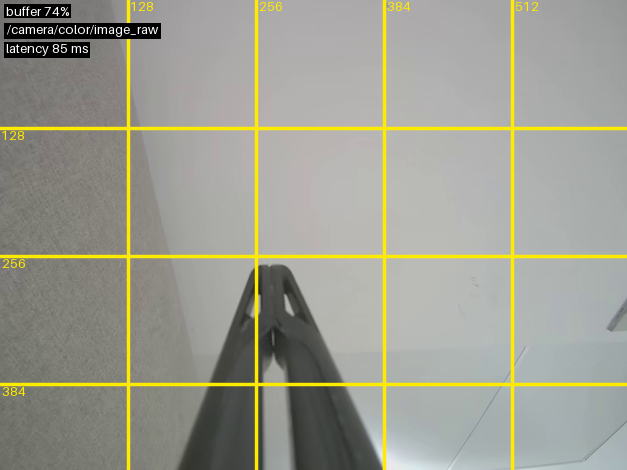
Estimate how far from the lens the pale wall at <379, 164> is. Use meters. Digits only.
0.585

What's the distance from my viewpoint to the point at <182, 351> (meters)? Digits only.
0.491

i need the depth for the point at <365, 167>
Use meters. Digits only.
0.587

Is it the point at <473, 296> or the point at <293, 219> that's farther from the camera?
point at <473, 296>

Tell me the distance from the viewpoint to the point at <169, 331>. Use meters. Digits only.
0.415

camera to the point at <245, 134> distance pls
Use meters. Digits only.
0.541

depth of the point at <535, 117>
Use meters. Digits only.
0.542

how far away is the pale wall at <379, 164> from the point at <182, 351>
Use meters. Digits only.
0.456

